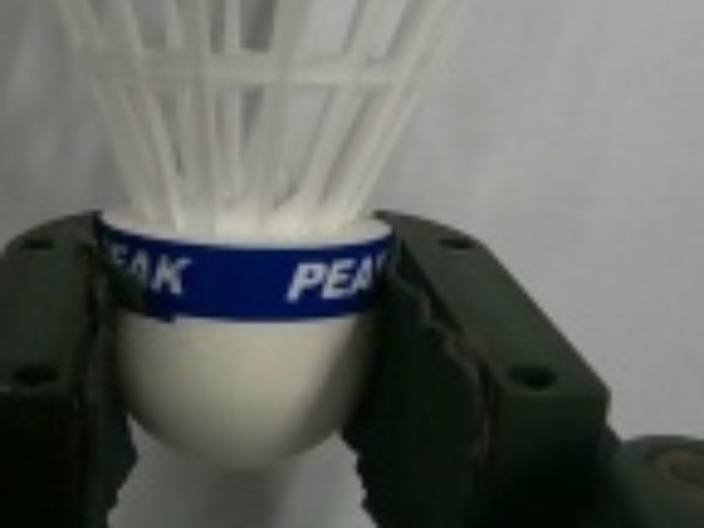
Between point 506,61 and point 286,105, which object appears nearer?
point 286,105

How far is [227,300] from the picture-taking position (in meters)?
0.09

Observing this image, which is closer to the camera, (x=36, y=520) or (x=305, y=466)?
(x=36, y=520)

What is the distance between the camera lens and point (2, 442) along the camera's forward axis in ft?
0.24

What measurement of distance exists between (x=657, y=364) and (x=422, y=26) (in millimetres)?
68

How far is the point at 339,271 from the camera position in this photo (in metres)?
0.09

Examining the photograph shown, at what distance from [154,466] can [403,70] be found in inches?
2.43

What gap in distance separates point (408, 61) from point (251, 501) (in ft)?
0.20

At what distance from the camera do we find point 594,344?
5.45 inches

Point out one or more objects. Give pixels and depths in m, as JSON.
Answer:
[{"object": "white shuttlecock", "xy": [246, 124], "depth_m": 0.089}]

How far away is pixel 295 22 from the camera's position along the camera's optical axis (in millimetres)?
83

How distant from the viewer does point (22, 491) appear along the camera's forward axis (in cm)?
7.4

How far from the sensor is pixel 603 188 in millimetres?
140

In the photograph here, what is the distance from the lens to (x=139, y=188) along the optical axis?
0.301ft

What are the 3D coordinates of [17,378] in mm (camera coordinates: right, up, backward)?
(-24, -8, -75)

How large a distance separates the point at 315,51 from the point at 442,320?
24 millimetres

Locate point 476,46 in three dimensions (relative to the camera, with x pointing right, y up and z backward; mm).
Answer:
(15, 27, -137)

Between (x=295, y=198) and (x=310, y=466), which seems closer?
(x=295, y=198)
